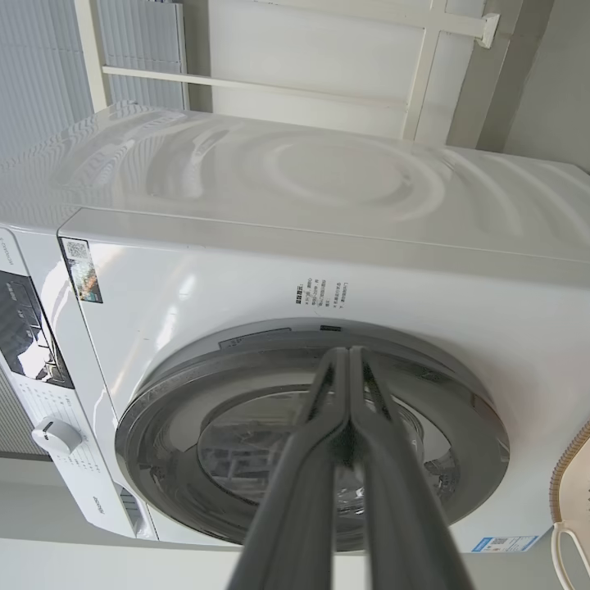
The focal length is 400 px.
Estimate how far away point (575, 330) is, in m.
0.426
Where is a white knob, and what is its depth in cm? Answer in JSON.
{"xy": [54, 435], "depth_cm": 56.8}
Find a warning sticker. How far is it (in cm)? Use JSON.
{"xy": [495, 543], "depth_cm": 73.2}
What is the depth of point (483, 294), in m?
0.396
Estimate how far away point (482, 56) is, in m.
1.088
